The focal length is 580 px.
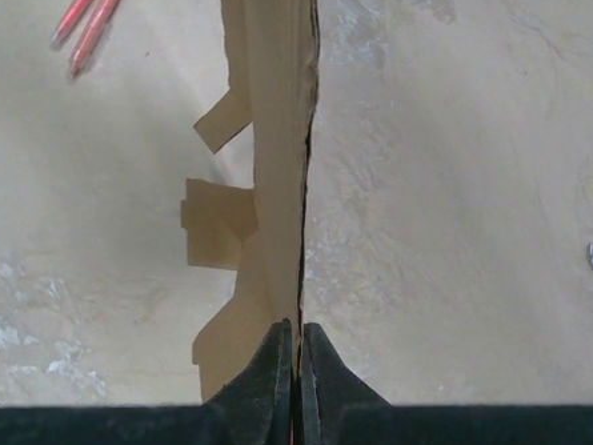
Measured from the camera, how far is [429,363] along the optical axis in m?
0.45

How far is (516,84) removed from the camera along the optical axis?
1.661 ft

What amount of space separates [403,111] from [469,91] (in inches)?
2.56

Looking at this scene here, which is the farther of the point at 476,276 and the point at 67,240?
the point at 476,276

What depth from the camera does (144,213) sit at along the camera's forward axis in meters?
0.44

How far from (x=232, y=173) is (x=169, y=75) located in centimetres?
9.5

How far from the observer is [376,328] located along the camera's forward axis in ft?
1.48

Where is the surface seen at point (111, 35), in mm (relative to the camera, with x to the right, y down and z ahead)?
(-148, -150, 461)

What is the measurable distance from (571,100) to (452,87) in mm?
113

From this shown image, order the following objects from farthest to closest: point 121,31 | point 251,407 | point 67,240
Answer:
point 121,31 > point 67,240 > point 251,407

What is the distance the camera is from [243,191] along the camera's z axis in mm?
455

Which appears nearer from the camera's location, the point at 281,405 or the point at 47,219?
the point at 281,405

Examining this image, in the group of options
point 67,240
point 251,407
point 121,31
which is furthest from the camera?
point 121,31

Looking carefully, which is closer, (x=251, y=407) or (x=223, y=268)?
(x=251, y=407)

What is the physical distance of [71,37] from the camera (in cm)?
45.6

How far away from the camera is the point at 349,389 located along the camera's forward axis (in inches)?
3.73

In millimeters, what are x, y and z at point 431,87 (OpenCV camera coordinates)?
(116, -116, 494)

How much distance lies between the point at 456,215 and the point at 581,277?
12.0 centimetres

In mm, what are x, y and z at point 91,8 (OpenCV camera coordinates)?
(-165, -172, 462)

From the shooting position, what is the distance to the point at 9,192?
0.43m

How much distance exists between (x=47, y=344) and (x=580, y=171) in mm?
455

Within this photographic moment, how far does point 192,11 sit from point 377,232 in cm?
23.7

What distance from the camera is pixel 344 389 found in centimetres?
9.4
